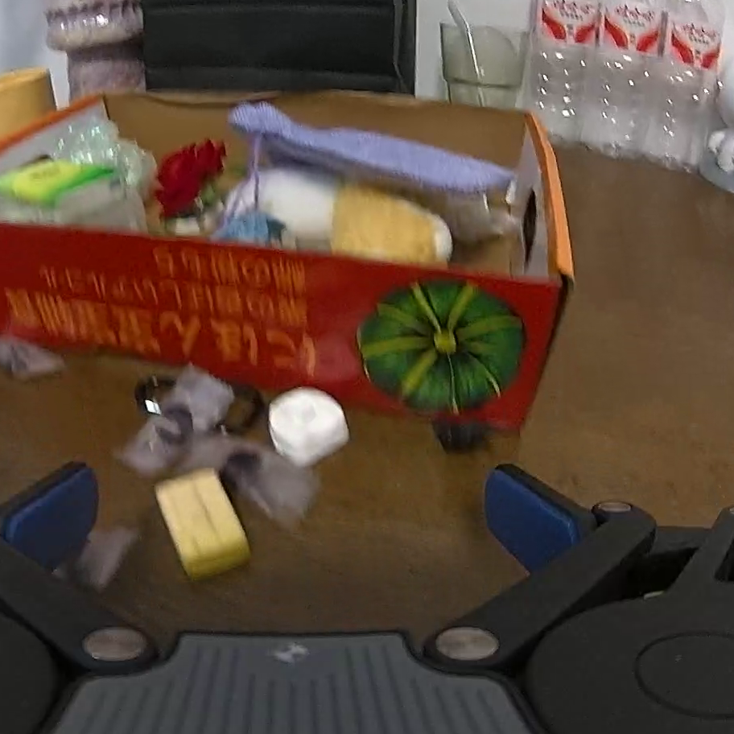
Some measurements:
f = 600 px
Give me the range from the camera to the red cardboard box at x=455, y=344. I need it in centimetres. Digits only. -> 20.3
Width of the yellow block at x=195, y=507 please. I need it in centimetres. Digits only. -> 2.2
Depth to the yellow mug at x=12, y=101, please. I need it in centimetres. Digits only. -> 52.4
